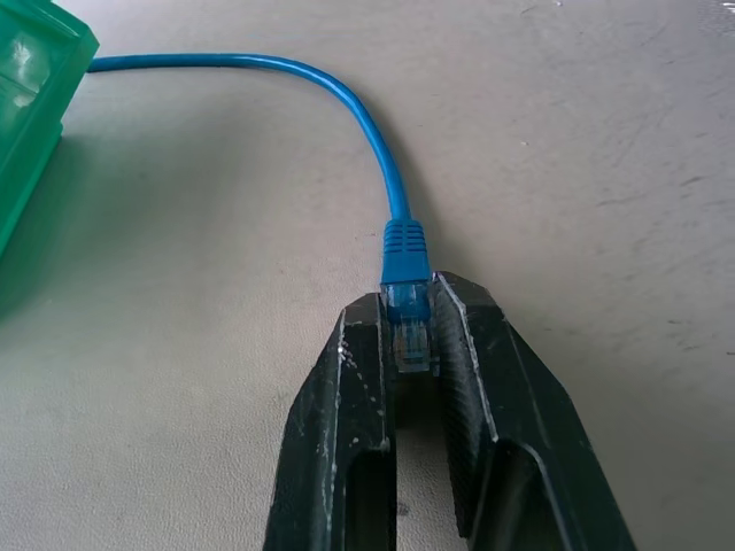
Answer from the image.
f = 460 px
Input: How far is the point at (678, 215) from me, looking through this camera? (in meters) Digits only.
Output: 0.109
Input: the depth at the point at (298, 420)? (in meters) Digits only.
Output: 0.064
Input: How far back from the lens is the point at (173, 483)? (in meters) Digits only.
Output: 0.091
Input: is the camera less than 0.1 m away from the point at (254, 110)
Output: No
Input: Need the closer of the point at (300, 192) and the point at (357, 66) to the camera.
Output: point at (300, 192)
